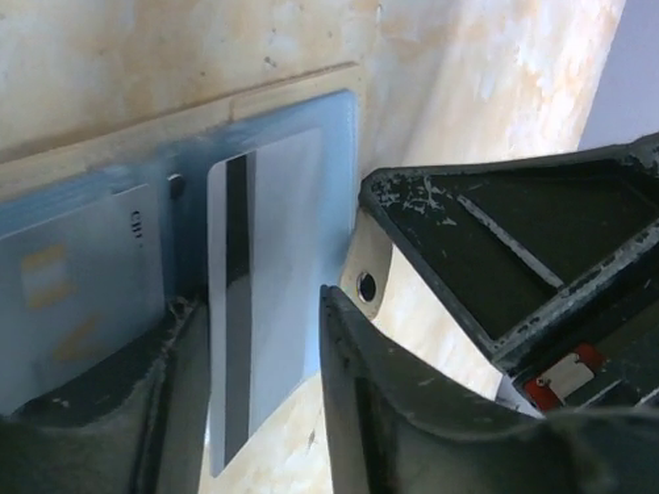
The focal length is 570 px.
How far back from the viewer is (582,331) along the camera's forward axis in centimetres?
14.9

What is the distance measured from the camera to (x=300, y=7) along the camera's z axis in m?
0.148

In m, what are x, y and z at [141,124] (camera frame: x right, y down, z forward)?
(-0.041, -0.027, 0.119)

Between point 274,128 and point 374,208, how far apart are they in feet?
0.171

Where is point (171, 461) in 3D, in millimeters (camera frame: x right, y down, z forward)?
(-23, 32, 82)

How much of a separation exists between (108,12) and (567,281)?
0.126m

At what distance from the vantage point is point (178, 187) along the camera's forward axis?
0.130 meters

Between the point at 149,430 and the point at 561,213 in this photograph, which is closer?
the point at 149,430

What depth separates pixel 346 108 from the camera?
175 mm

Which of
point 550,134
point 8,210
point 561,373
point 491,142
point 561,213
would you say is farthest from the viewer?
point 550,134

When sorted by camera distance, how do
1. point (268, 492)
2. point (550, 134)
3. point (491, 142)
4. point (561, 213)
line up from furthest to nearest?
point (550, 134) → point (491, 142) → point (268, 492) → point (561, 213)

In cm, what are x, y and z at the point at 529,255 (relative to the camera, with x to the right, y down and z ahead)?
(5.2, 0.2, 15.7)

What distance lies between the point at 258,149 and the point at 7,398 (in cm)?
8.1

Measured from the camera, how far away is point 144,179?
121 mm

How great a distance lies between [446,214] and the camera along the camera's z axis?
17.7 centimetres

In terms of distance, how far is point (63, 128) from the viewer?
0.342ft

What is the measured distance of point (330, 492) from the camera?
27.3 cm

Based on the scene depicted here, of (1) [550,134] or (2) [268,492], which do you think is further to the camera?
(1) [550,134]

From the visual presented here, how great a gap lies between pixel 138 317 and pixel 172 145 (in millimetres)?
41

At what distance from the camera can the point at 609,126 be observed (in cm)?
45.0

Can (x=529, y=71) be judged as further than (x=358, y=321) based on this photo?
Yes

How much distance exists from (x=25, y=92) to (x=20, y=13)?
14 millimetres

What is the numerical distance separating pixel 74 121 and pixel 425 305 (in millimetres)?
220
